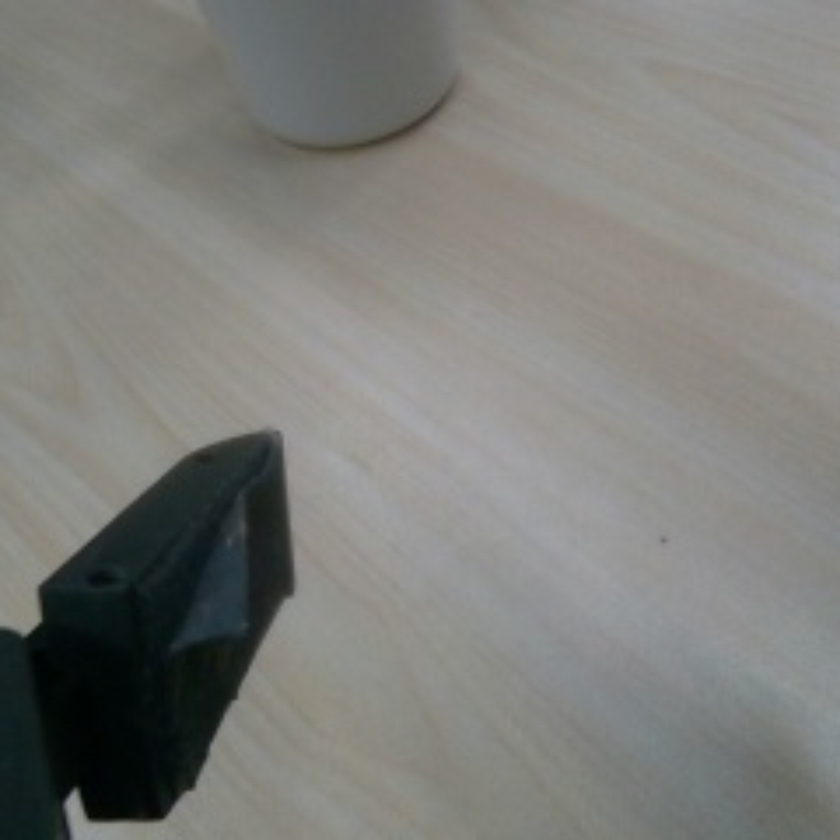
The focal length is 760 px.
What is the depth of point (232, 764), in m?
0.136
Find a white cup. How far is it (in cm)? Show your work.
Pixel: (341, 61)
Edge pixels: (232, 73), (453, 73)
Span in the image = 453 - 232 = 221 px
Real span ≈ 6.5 cm
Distance from the camera = focal length × real span / span in the image = 760 × 6.5 / 221 = 22.4 cm
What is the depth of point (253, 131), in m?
0.247
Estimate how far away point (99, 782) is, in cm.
6.7
